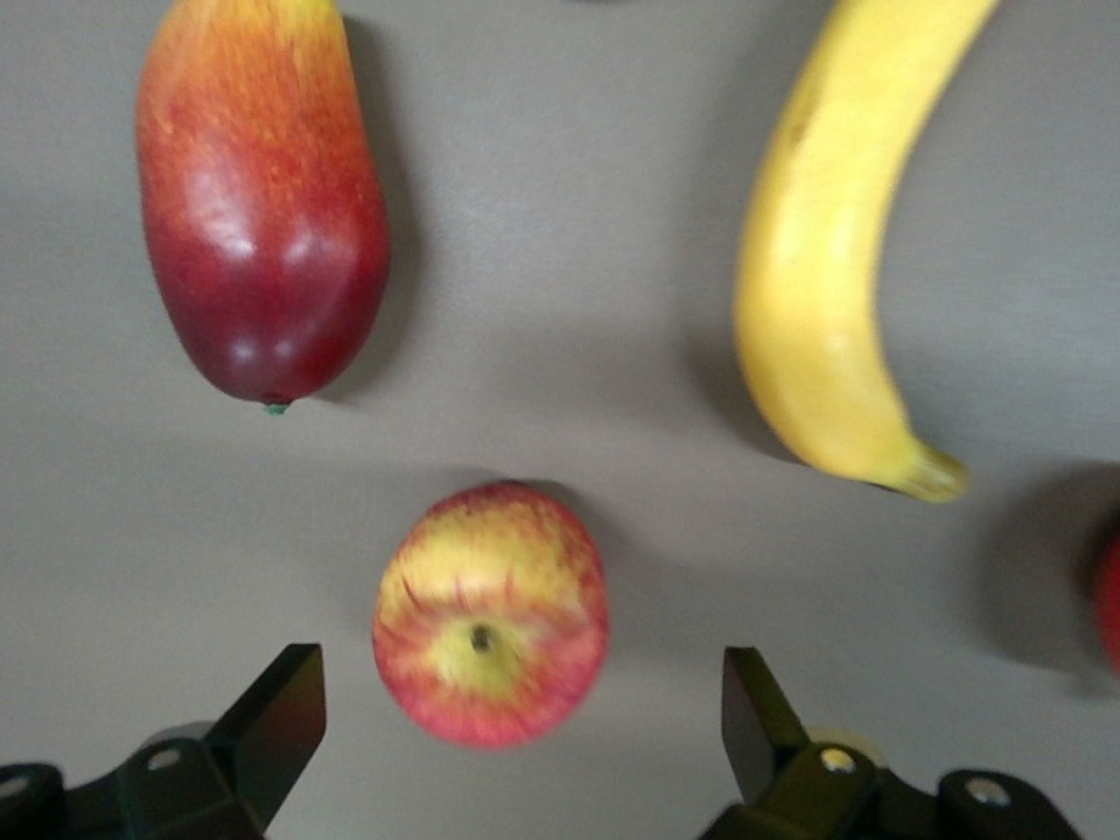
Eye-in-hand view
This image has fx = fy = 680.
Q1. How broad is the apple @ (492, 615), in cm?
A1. 6.8

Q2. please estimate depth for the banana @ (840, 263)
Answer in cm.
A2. 18.6

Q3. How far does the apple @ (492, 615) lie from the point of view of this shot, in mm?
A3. 186

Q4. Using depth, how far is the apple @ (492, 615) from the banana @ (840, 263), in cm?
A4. 13.6

